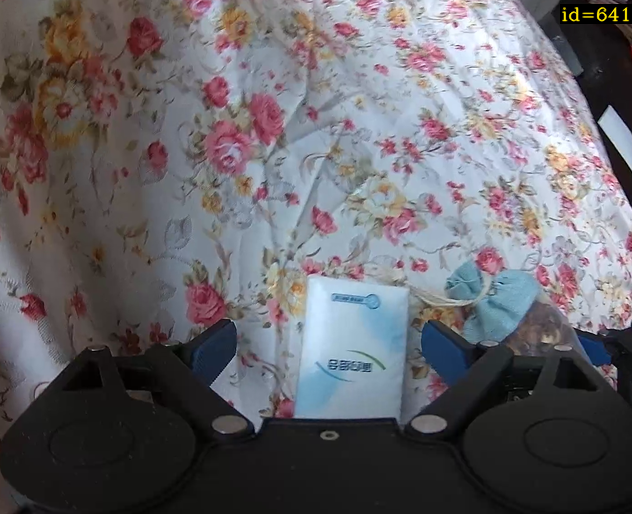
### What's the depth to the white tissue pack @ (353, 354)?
146mm

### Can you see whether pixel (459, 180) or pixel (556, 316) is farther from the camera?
pixel (459, 180)

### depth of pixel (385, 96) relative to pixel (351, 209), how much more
34mm

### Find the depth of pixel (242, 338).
160mm

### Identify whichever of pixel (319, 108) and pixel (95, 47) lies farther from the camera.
pixel (319, 108)

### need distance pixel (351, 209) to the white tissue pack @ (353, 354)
84mm

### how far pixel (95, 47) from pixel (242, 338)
149mm

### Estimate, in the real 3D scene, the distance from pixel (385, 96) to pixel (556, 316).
187mm

